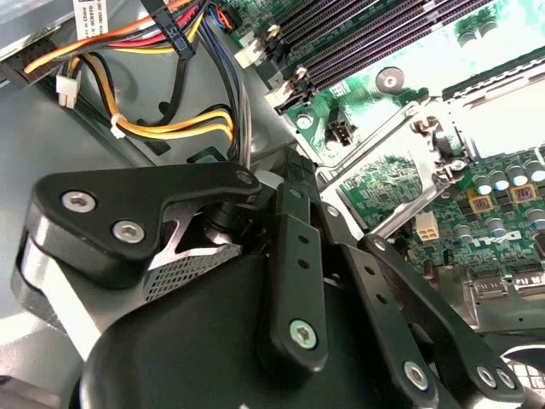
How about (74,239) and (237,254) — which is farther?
(237,254)

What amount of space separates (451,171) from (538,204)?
51mm

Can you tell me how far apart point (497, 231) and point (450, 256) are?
0.035 meters

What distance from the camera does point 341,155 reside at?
178 millimetres

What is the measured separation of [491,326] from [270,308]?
20.3 cm

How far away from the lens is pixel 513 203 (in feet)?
0.580

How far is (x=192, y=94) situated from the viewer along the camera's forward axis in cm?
18.3

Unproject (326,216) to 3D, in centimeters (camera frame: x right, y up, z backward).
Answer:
(2.1, -0.5, -12.6)

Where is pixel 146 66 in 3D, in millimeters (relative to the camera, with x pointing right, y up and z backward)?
(-66, 71, -176)

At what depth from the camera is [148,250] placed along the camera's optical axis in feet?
0.234

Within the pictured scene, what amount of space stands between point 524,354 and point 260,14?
20.6 cm

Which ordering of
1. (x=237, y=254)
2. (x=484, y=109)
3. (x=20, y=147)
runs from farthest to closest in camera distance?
(x=20, y=147) → (x=484, y=109) → (x=237, y=254)

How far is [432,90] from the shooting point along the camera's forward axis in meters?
0.144

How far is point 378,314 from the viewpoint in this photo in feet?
0.261

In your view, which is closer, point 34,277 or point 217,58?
point 34,277

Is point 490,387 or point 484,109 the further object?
point 484,109

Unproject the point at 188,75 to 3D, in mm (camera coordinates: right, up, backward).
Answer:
(-43, 66, -176)

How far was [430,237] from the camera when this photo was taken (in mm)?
191

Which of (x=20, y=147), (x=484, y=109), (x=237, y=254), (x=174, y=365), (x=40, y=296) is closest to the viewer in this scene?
(x=174, y=365)

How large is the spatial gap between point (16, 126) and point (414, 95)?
0.191 meters

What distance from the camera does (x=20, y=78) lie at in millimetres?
122

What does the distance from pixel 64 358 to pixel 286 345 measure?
0.475 feet

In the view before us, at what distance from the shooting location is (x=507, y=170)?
0.530ft
